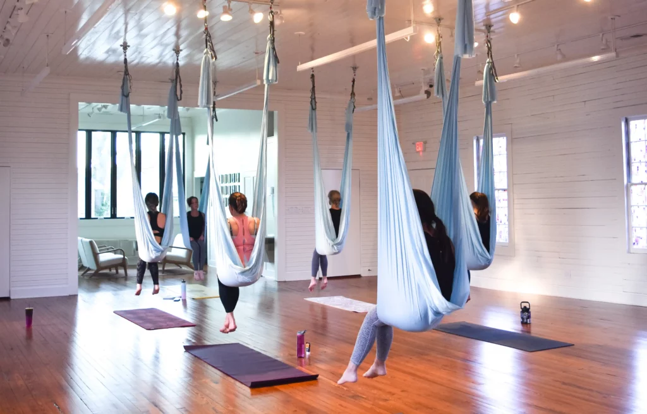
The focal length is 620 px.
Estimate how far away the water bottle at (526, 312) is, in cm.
697.7
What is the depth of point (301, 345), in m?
5.527
